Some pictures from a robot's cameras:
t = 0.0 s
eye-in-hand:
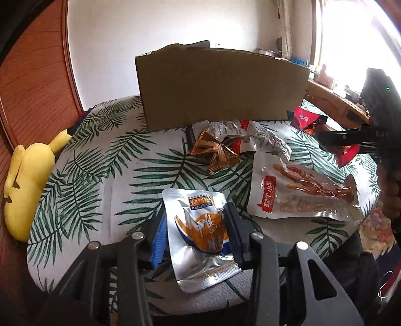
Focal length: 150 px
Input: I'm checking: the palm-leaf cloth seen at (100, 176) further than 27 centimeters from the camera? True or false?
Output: false
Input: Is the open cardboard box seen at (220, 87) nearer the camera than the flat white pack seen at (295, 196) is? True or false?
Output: false
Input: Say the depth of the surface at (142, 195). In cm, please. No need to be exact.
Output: 15 centimeters
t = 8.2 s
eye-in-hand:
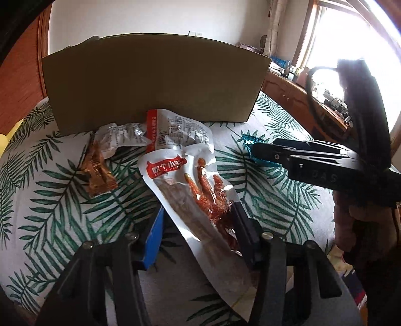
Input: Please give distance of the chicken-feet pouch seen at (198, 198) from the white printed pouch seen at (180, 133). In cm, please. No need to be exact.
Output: 8 centimeters
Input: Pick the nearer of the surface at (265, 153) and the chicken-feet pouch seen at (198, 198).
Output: the chicken-feet pouch seen at (198, 198)
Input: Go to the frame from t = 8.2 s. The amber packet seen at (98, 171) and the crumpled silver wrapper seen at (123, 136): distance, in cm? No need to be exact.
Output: 6 centimeters
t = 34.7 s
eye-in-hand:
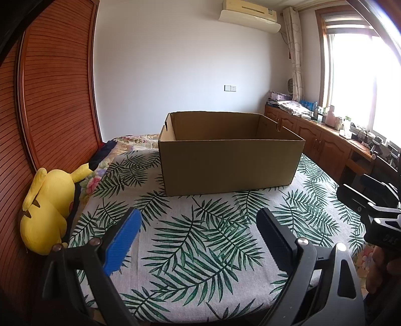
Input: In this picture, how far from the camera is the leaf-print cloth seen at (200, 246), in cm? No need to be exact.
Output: 21 centimeters
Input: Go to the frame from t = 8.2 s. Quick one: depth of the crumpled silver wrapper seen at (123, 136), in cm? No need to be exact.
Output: 15 centimeters
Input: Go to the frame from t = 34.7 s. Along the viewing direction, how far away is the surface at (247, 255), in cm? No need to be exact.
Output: 19 centimeters
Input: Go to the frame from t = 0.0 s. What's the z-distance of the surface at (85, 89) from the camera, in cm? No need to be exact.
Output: 143 centimeters
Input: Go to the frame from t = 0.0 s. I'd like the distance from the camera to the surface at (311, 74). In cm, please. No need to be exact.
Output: 114 centimeters
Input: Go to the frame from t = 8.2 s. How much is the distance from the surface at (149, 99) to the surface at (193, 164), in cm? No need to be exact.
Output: 10 centimeters
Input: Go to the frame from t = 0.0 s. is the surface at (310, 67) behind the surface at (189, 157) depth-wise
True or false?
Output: true
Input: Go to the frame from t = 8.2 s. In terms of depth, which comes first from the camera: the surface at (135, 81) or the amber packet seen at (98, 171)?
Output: the amber packet seen at (98, 171)
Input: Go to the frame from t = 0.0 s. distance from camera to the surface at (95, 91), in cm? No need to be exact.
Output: 152 centimeters
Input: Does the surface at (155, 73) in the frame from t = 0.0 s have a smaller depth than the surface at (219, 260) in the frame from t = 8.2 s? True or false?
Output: false
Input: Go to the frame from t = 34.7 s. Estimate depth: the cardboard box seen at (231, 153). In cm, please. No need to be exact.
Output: 26 centimeters
